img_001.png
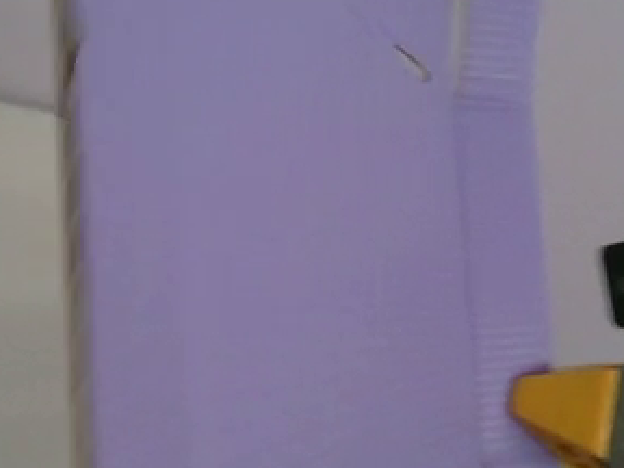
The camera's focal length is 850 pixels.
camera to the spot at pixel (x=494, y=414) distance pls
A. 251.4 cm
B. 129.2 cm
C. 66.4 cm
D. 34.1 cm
D. 34.1 cm
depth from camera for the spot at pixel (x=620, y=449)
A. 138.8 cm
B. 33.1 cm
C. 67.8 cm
B. 33.1 cm
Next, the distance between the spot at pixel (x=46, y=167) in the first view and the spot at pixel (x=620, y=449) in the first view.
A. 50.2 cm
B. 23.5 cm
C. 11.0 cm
A. 50.2 cm
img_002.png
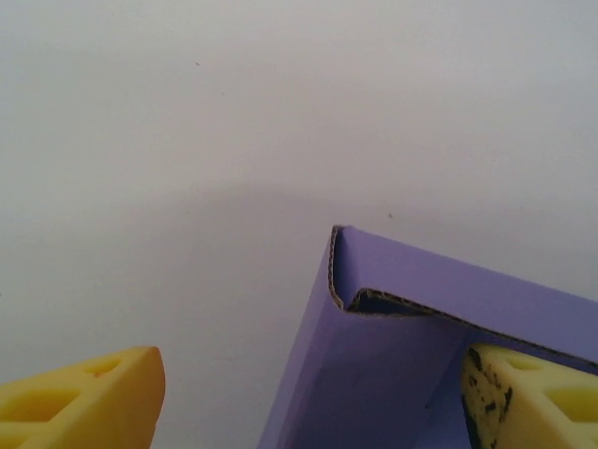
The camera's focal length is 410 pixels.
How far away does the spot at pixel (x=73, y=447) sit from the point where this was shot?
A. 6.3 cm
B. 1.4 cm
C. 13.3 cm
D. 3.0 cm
A. 6.3 cm
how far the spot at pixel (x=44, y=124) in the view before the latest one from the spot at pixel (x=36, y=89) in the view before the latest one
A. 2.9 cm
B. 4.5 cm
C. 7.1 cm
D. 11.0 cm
A. 2.9 cm
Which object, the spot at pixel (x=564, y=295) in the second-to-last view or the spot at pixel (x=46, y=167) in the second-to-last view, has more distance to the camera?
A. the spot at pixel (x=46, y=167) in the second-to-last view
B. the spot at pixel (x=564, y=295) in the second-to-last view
B. the spot at pixel (x=564, y=295) in the second-to-last view
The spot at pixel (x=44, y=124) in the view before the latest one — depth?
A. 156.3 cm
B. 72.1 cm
B. 72.1 cm
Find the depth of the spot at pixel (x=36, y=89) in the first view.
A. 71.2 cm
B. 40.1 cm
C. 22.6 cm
A. 71.2 cm
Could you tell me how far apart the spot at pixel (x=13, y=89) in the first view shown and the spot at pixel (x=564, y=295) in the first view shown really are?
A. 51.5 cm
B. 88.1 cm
A. 51.5 cm
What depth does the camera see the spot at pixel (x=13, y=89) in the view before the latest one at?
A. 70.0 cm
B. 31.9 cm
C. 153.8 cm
A. 70.0 cm
